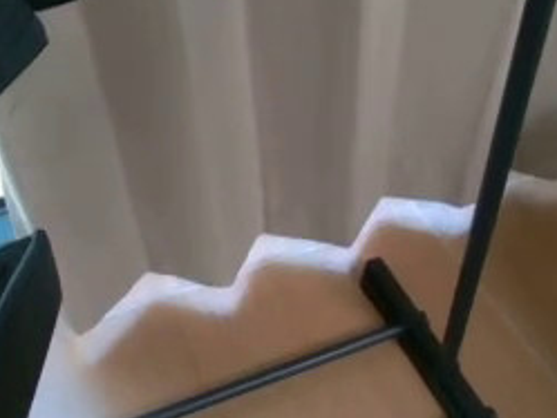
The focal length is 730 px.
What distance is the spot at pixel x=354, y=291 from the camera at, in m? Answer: That's 1.041 metres.
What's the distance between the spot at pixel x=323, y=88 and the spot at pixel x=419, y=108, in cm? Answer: My estimate is 18.8 centimetres.
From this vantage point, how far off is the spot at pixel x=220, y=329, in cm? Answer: Roughly 99.1 centimetres.
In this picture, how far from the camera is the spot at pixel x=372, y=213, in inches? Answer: 45.4 inches, roughly.
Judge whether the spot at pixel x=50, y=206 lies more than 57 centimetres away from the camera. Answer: yes
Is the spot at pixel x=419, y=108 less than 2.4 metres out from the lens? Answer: yes
